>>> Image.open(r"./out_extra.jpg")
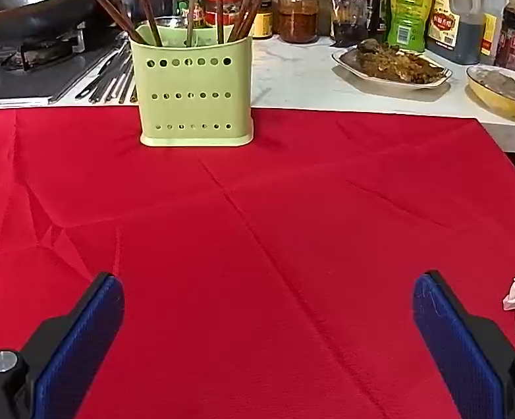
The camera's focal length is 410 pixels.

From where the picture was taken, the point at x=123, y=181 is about 43.4 cm away.
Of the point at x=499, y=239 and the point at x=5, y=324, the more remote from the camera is the point at x=499, y=239.
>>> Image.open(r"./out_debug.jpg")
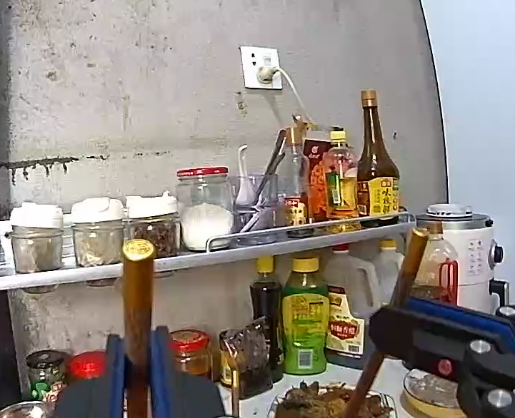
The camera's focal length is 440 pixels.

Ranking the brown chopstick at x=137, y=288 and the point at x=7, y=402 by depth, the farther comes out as the point at x=7, y=402.
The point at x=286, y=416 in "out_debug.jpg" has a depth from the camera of 64.4 cm.
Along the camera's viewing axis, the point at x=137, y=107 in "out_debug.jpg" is 75.2 cm out.
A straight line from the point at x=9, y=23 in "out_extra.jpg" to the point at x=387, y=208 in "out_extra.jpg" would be 69.5 cm long.
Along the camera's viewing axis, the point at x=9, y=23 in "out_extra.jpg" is 57.9 cm out.
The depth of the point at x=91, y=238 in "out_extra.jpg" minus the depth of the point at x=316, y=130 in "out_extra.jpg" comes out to -16.1 cm.
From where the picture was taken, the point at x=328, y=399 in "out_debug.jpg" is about 70.3 cm away.
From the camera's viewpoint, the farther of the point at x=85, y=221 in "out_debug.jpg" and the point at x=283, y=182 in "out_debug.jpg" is the point at x=283, y=182 in "out_debug.jpg".
